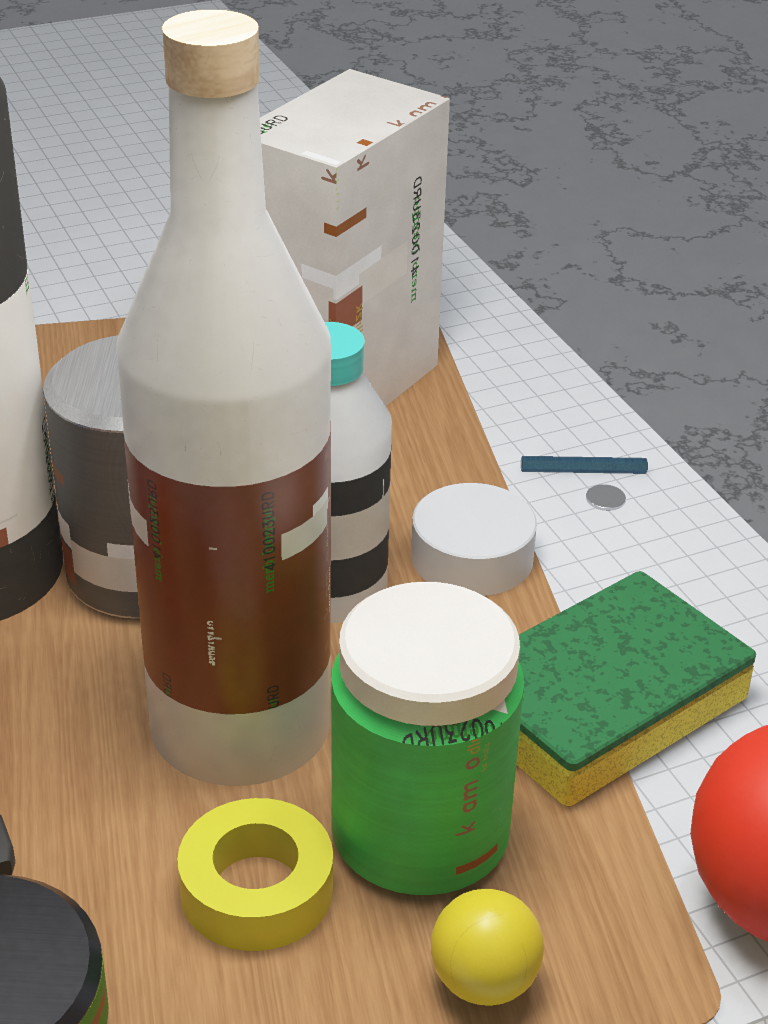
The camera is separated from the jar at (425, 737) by 0.581 meters.
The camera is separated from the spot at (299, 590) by 0.630 meters.
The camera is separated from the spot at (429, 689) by 0.574 meters.
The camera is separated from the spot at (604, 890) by 0.639 meters.
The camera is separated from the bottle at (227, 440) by 0.576 meters.
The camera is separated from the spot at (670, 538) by 0.816 meters.
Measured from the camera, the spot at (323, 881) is 0.615 meters away.
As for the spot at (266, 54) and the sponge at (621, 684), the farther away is the spot at (266, 54).
